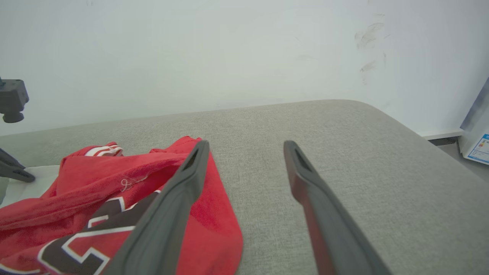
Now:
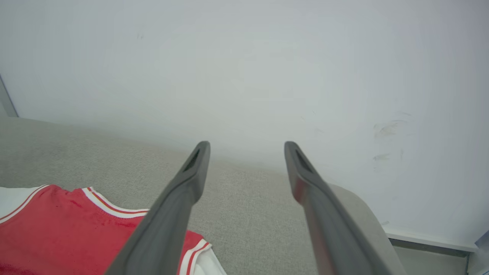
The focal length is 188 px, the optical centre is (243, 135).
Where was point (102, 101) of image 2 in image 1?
[67, 96]
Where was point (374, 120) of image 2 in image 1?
[354, 30]
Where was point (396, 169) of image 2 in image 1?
[383, 74]
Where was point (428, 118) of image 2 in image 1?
[400, 14]
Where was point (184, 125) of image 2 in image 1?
[168, 94]
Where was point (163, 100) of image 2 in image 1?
[136, 72]
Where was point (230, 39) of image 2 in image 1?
out of view
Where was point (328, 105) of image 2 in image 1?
[308, 26]
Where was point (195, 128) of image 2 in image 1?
[180, 93]
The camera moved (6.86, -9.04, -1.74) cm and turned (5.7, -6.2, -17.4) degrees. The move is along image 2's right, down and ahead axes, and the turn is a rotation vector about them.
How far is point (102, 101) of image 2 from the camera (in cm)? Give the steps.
Match in image 1: (67, 96)
Lens distortion: too large to triangulate
Depth by eye ≈ 64.4 cm
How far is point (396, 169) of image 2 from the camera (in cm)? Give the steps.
Match in image 1: (383, 74)
Lens distortion: small
Without the rotation = (383, 74) rotated by (-5.7, 6.2, 17.4) degrees = (425, 140)
Parallax in x = 425 - 396 = 29 px
Pixels from centre = 425 - 243 = 182 px
Depth = (focal length × move right - pixels from centre × move ahead) / parallax = (188 × 6.86 - 182 × (-1.74)) / 29 = (1289.68 - (-316.68)) / 29 = 1606.36 / 29 = 55.4 cm
